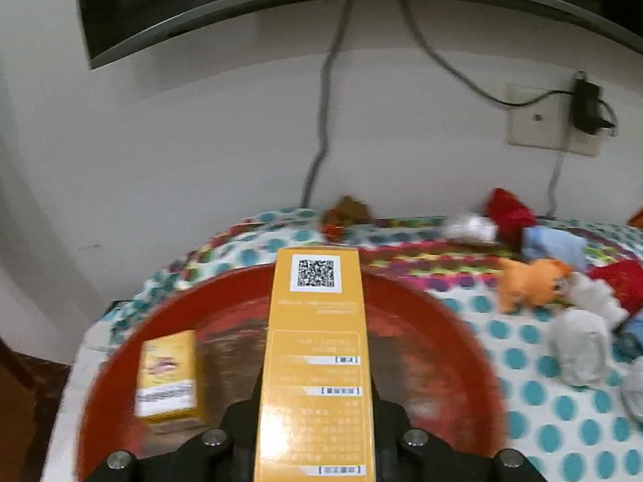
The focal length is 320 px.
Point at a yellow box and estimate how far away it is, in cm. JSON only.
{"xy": [314, 454], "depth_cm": 7.4}
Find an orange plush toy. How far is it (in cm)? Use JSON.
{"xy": [535, 284], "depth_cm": 25.3}
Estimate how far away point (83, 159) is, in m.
0.43
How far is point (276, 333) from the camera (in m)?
0.10
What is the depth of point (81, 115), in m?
0.37
